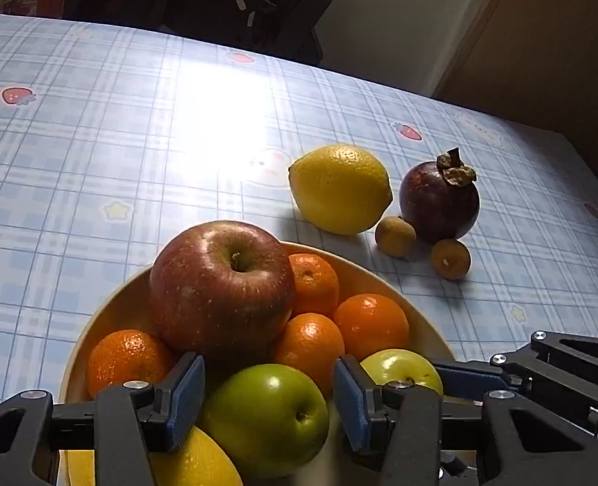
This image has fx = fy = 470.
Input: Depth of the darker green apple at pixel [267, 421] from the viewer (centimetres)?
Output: It's about 14.4 cm away.
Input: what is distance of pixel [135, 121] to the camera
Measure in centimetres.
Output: It's about 31.5 cm away.
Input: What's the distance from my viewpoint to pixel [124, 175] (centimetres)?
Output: 27.7 cm from the camera.
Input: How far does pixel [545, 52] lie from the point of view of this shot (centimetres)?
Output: Somewhere near 57.0 cm.
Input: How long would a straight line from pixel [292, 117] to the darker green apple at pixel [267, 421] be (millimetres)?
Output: It comes to 292 mm.
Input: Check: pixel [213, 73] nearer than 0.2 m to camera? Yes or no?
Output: No.
